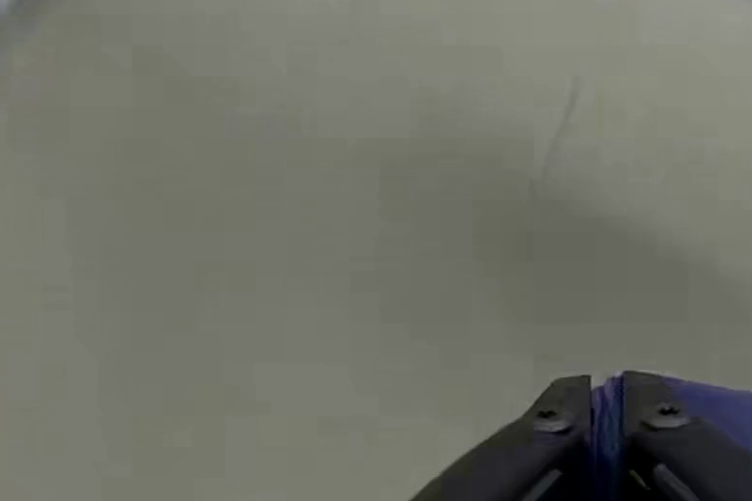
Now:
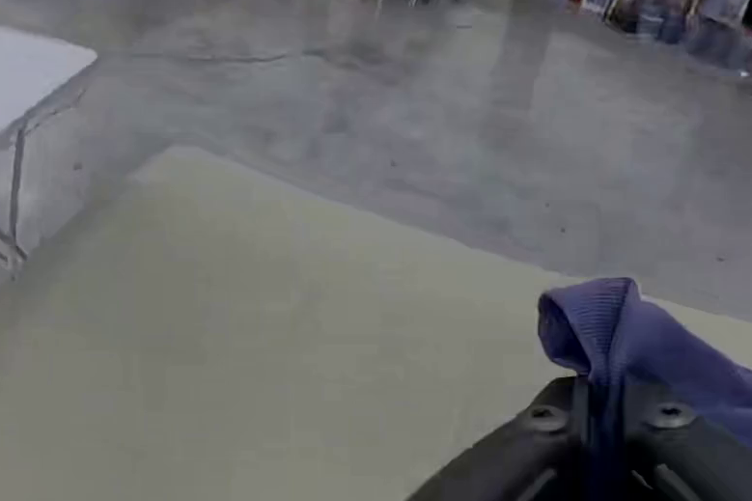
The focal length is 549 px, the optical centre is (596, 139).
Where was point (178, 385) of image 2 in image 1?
[213, 57]
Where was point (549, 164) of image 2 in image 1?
out of view
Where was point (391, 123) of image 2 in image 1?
out of view
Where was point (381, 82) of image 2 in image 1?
out of view
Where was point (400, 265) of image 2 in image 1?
out of view
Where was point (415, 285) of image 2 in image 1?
out of view
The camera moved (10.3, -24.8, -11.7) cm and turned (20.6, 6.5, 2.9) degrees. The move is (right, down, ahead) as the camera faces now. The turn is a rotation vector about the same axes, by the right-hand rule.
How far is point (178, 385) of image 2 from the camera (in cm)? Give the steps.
Match in image 1: (213, 57)
Lens distortion: too large to triangulate
Depth by eye ≈ 60.6 cm
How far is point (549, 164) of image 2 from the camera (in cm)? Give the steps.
Match in image 1: out of view, so can't triangulate
Depth by eye ≈ 274.9 cm
